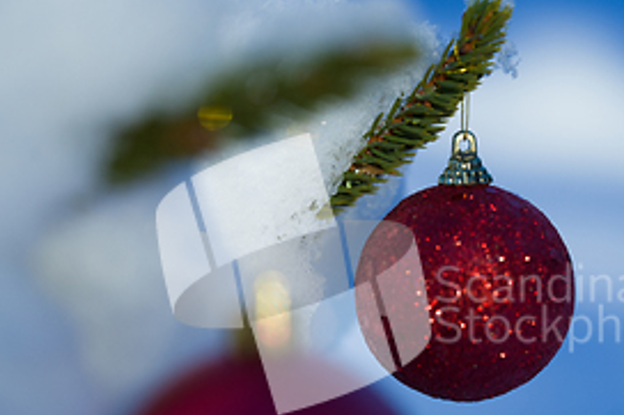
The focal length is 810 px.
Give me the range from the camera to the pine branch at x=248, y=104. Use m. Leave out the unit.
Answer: 0.158
